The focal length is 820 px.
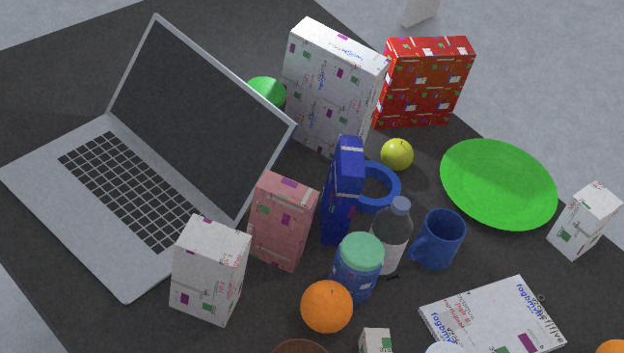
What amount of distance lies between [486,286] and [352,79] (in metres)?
0.42

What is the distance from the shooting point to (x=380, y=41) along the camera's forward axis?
291.8 centimetres

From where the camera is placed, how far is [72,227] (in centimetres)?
132.6

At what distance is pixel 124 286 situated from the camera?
4.166 feet

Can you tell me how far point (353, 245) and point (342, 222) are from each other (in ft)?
0.29

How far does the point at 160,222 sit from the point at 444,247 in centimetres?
47.3

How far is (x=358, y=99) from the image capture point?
4.652ft

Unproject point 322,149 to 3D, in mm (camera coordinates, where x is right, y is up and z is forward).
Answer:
(20, 50, 1540)

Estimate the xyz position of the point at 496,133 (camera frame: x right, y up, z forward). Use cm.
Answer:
(60.8, 14.2, 270.1)

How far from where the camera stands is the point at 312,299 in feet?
4.10

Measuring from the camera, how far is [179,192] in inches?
55.61

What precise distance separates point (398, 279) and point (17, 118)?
2.412 ft

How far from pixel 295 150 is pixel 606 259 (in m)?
0.60

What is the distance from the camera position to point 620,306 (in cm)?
143.4

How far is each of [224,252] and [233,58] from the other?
0.63 metres

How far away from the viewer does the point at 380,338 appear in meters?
1.25

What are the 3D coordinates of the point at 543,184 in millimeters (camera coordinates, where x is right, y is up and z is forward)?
(447, -16, 1582)

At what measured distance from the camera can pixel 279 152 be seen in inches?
52.34
